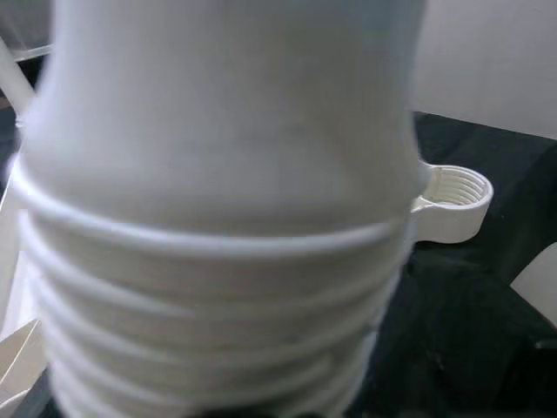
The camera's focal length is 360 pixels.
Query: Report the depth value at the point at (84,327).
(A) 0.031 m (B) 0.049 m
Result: B
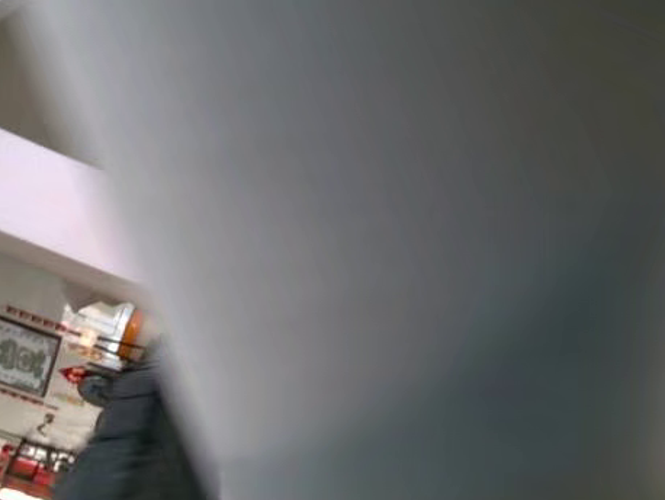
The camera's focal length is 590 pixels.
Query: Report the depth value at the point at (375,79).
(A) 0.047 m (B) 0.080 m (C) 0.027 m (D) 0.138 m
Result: A
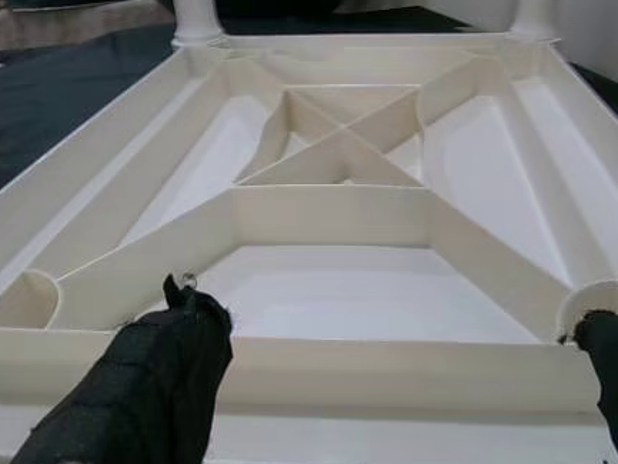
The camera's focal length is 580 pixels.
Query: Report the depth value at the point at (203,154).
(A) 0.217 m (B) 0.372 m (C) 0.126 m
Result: B
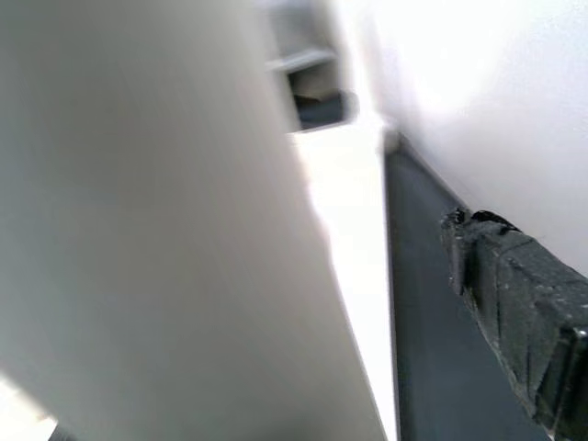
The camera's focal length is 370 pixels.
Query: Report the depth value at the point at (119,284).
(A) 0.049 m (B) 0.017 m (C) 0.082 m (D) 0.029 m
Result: A
